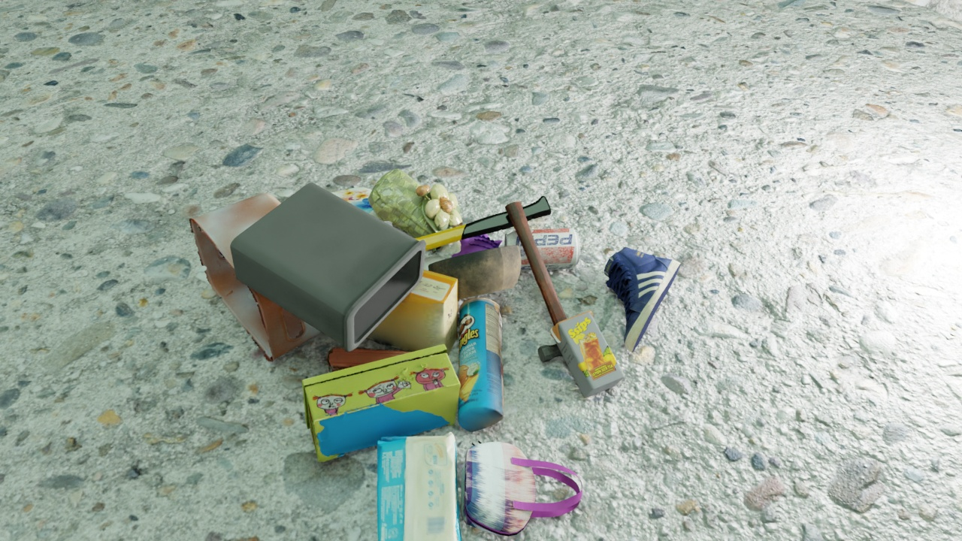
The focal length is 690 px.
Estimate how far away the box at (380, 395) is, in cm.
102.8
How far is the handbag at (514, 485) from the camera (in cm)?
97.7
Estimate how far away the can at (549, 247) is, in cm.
131.9
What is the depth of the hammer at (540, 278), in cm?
122.5
